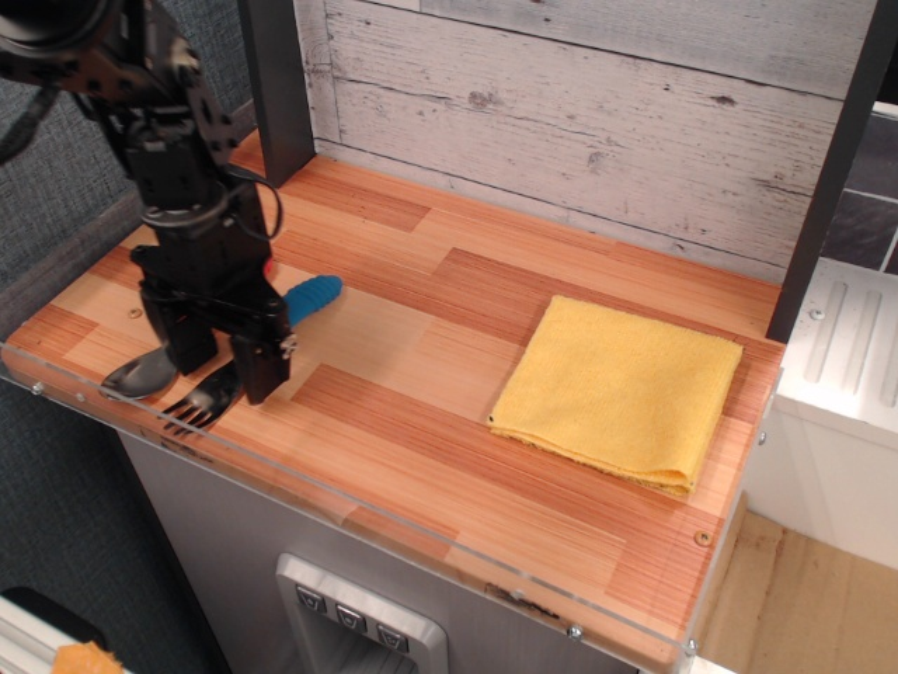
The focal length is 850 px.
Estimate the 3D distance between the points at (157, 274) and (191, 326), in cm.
4.6
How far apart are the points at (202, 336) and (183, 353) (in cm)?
1.5
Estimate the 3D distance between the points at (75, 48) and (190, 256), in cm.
13.8
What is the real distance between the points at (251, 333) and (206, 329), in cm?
7.6
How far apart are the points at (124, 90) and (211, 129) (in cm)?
5.0
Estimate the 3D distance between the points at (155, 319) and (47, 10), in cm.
21.1
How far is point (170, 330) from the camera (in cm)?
45.1
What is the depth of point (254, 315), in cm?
41.6
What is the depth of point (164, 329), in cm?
44.7
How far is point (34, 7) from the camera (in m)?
0.254
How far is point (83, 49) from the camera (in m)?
0.270
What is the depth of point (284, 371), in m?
0.452
